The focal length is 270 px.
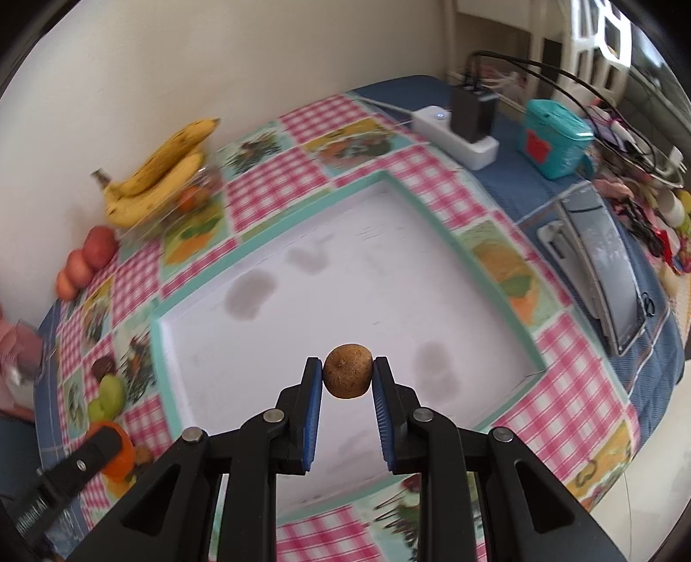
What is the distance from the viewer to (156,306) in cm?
27.3

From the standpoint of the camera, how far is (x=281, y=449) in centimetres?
6.4

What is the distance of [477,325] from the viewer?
0.20 meters

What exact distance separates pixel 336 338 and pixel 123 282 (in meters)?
0.36

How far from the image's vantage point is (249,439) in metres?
0.06

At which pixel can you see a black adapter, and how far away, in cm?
[471, 109], 22.1 cm

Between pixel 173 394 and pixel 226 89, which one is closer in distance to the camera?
pixel 173 394

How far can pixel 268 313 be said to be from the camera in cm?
23.7

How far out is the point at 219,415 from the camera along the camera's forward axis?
20.2 cm

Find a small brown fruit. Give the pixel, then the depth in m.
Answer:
[347,371], 0.108 m

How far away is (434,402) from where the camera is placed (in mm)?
178

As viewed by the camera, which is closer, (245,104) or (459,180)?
(459,180)

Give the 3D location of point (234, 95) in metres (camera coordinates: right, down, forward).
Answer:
(-0.189, -0.324, 0.348)

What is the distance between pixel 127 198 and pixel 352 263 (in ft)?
1.18

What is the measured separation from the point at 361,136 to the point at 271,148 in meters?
0.14

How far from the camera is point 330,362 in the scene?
0.11m

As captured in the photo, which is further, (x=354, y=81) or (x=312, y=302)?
(x=354, y=81)

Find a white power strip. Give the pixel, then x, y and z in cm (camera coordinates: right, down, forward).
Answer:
(449,143), at (12.8, -17.2, 28.2)

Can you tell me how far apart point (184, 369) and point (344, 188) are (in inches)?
9.66

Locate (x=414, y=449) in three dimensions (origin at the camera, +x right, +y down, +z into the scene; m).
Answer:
(0.020, 0.048, 0.063)

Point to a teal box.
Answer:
[554, 139]
